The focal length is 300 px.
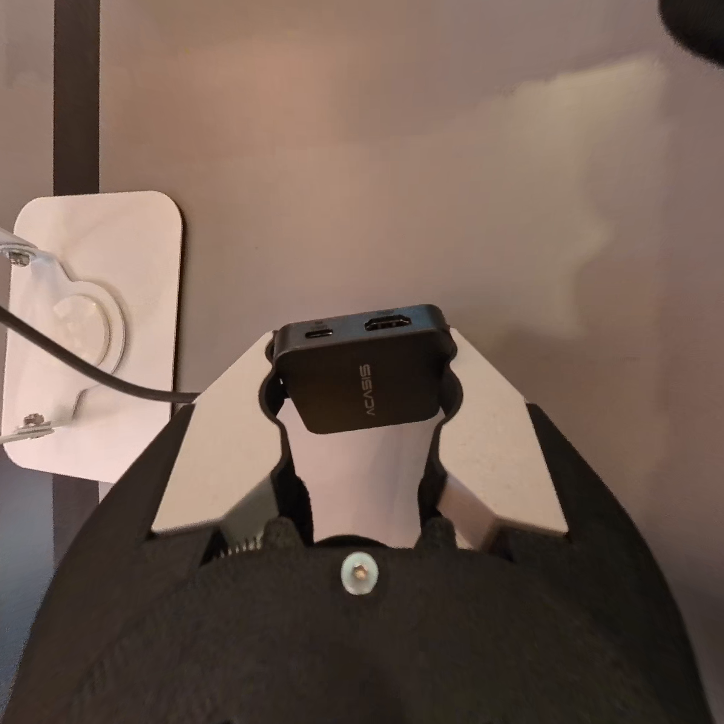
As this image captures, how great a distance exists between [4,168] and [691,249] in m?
0.519

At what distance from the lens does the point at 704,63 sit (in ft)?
0.548

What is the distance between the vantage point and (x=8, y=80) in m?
0.268

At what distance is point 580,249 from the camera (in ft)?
0.588

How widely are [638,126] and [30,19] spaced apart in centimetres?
48.1

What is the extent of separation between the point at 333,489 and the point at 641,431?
0.616 feet

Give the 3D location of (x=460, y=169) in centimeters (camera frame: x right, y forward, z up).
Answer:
(6.3, 19.3, 12.2)

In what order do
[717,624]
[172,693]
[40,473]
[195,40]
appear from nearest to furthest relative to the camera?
[172,693]
[717,624]
[195,40]
[40,473]

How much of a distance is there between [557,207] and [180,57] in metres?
0.297

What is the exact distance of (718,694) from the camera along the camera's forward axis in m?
0.164

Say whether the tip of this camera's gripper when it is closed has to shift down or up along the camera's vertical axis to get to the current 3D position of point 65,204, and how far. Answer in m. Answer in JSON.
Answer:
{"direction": "up", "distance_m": 0.114}

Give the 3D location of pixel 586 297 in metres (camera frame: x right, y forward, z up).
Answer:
(0.132, 0.179, 0.038)

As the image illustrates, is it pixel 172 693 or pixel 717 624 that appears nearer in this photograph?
pixel 172 693

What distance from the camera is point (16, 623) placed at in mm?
261

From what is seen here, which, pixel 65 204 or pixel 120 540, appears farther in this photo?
pixel 65 204

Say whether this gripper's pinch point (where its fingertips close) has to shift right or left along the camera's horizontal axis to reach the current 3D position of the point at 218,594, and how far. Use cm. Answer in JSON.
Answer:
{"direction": "left", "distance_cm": 2.2}

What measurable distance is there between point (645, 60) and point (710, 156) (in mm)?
66

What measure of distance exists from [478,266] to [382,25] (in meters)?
0.175

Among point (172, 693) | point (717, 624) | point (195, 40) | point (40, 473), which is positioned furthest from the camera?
point (40, 473)

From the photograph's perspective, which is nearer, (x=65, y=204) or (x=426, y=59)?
(x=426, y=59)

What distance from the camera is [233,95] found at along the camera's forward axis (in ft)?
0.735

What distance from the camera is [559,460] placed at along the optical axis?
0.238 ft

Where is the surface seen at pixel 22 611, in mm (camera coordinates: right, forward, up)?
(-291, 260, -213)

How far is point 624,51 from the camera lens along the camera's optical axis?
175 millimetres

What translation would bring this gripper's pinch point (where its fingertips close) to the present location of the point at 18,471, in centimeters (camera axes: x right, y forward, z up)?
(-29.7, 11.1, -11.0)

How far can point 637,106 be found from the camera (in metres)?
0.174

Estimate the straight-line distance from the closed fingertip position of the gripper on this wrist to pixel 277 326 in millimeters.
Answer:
89
